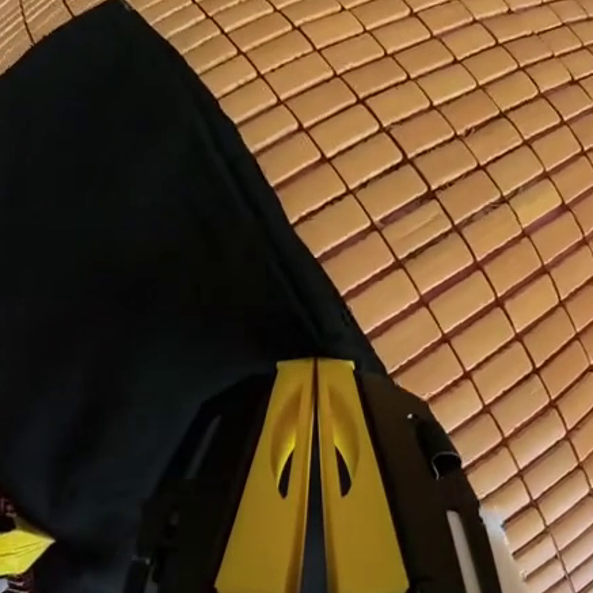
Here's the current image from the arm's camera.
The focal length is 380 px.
Input: Is distance camera to point (92,334) smaller than 5 inches?
Output: no
Input: Is distance camera to point (137,352) smaller than 4 inches?
Output: no
Input: Is distance camera to point (424,308) smaller than 7 inches?
Output: no
Input: Is distance camera to point (388,63) smaller than 20 inches?
Output: yes
Input: Is distance camera to point (430,40) smaller than 6 inches?
Output: no
Input: Is distance camera to point (73,268) smaller than 17 inches?
Output: yes
Input: If you measured straight from point (430,40) to point (424,308) with a ruler, what would you get?
Output: 8.1 inches
Input: Estimate the distance from the camera to point (29,297).
Output: 8.3 inches
